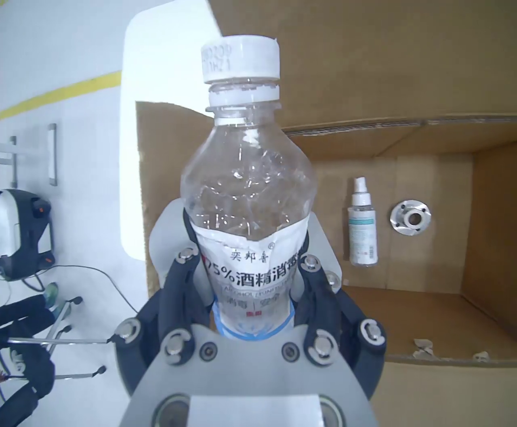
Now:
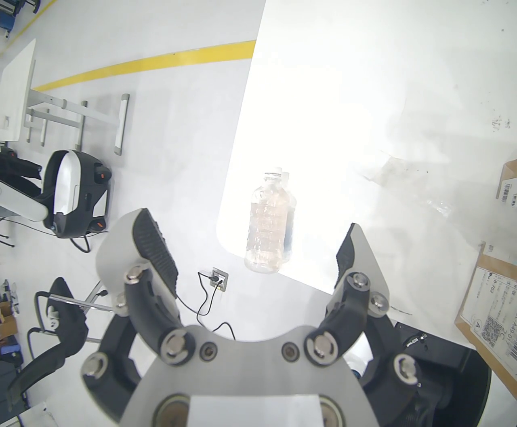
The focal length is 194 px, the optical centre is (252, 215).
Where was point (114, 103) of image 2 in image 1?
[42, 134]
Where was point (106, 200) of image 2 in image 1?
[50, 233]
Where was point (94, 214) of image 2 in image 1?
[40, 250]
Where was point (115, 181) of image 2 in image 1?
[55, 213]
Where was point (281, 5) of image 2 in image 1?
[133, 49]
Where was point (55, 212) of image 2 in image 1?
[1, 256]
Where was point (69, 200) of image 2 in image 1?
[10, 240]
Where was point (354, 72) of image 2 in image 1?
[188, 100]
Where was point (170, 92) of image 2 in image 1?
[95, 117]
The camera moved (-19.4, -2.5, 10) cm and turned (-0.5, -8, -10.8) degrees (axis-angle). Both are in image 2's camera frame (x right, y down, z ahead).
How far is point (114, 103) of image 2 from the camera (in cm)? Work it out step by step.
Same point in image 1: (42, 134)
Lens distortion: too large to triangulate
Depth ≈ 153.6 cm
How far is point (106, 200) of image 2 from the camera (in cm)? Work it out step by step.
Same point in image 1: (50, 233)
Lens distortion: too large to triangulate
Depth ≈ 156.6 cm
